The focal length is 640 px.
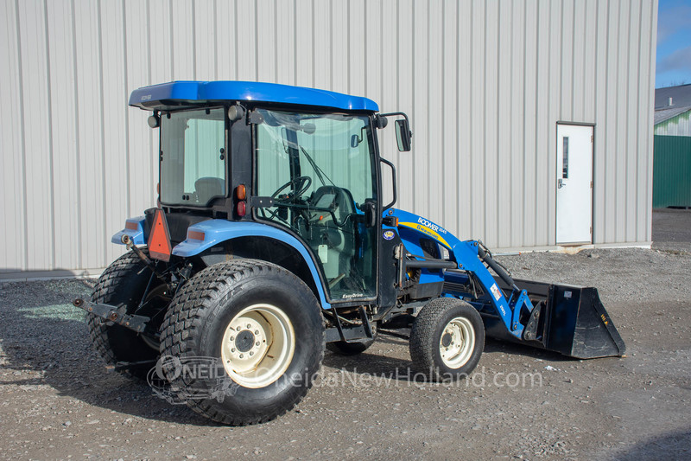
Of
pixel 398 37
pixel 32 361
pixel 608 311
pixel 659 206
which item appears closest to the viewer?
pixel 32 361

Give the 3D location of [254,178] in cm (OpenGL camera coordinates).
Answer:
(-60, 34, -424)

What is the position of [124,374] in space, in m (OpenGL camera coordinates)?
(-1.59, -1.03, -4.60)

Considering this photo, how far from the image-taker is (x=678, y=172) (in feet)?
83.5

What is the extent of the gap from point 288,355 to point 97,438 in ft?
4.05

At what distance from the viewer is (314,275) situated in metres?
4.43

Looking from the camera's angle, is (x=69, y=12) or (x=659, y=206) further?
(x=659, y=206)

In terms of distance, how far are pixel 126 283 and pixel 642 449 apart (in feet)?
11.6

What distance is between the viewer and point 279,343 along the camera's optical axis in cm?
416

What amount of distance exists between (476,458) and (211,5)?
7.70 metres

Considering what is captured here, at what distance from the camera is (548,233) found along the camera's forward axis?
12305 mm

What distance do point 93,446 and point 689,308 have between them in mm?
7184

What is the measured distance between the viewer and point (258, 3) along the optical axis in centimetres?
953

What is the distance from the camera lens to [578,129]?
1270 cm

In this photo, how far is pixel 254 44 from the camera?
9539 millimetres

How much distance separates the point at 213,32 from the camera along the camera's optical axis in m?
9.27

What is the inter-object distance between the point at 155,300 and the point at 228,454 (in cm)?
160

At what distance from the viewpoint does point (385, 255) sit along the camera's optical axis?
193 inches

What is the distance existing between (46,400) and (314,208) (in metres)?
2.31

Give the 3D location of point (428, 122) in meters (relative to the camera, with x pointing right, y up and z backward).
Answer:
(1.45, 1.87, -11.10)

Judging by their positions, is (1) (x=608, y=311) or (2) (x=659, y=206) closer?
(1) (x=608, y=311)

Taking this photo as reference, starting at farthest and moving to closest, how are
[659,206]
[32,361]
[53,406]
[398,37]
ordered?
[659,206] → [398,37] → [32,361] → [53,406]

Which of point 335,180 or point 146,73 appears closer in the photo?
point 335,180
